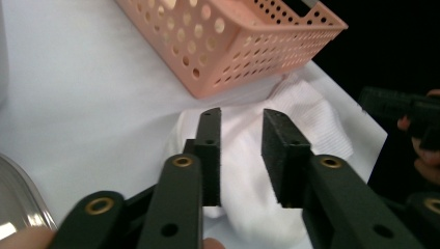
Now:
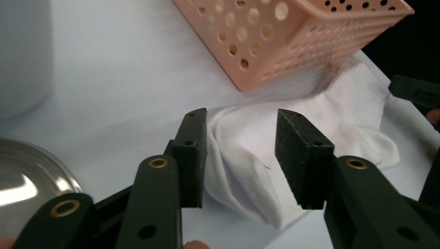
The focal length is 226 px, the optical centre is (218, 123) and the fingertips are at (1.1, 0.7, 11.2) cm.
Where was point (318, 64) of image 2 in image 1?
[270, 73]
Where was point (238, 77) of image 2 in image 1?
[192, 85]
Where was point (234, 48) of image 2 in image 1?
[186, 59]
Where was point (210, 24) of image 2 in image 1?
[164, 39]
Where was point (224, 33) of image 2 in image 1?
[177, 47]
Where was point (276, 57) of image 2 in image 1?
[222, 65]
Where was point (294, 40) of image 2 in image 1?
[232, 50]
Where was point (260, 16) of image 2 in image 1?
[204, 30]
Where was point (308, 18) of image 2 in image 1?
[240, 30]
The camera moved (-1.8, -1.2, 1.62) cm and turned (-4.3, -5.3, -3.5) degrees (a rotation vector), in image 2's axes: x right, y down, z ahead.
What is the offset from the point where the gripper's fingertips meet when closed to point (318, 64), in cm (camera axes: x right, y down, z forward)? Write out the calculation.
Match in image 1: (270, 73)
Lens distortion: small
Corrected for the turn = (270, 73) rotated by (4.3, 5.3, 3.5) degrees = (297, 57)
Shift in x = 297 - 318 = -21 px
Pixels from centre = 297 - 218 = 79 px
Depth = (focal length × move right - pixels from centre × move ahead) / shift = (226 × (-1.8) - 79 × 1.62) / (-21) = (-406.8 - 127.98) / (-21) = -534.78 / (-21) = 25.5 cm
Right of the camera = (x - centre x) × depth / focal length = (318 - 218) × 25.5 / 226 = 11.3 cm
Down from the camera = (y - centre y) × depth / focal length = (64 - 123) × 25.5 / 226 = -6.7 cm
From the fingertips = (right, down, depth) - fingertips = (11.3, -6.7, 25.5) - (1.1, 0.7, 11.2) = (10.2, -7.4, 14.3) cm
Between the fingers? no
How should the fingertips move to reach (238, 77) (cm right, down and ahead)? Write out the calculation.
Match in image 1: (192, 85)
Lens distortion: small
Corrected for the turn = (192, 85) rotated by (4.3, 5.3, 3.5) degrees = (216, 67)
Shift in x = 216 - 238 = -22 px
Pixels from centre = 216 - 218 = -2 px
Depth = (focal length × move right - pixels from centre × move ahead) / shift = (226 × (-1.8) - (-2) × 1.62) / (-22) = (-406.8 - (-3.24)) / (-22) = -403.56 / (-22) = 18.3 cm
Right of the camera = (x - centre x) × depth / focal length = (238 - 218) × 18.3 / 226 = 1.6 cm
Down from the camera = (y - centre y) × depth / focal length = (77 - 123) × 18.3 / 226 = -3.7 cm
From the fingertips = (right, down, depth) - fingertips = (1.6, -3.7, 18.3) - (1.1, 0.7, 11.2) = (0.5, -4.4, 7.1) cm
Between the fingers? no
